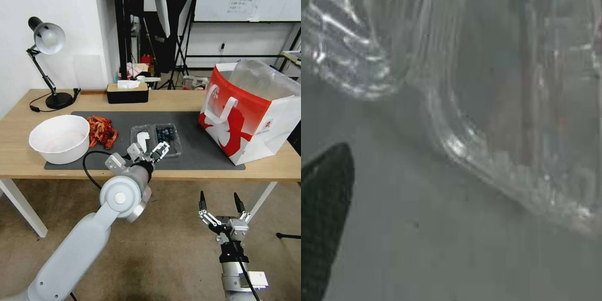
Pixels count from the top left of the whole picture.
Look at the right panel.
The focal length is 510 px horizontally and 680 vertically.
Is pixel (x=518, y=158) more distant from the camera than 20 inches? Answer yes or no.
No.
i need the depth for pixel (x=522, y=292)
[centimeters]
21.0 centimeters.
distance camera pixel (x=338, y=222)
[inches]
4.5 inches.
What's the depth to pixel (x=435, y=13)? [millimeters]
208 millimeters.
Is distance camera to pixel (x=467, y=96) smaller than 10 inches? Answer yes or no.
Yes.
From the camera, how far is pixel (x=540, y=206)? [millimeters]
227 millimeters.
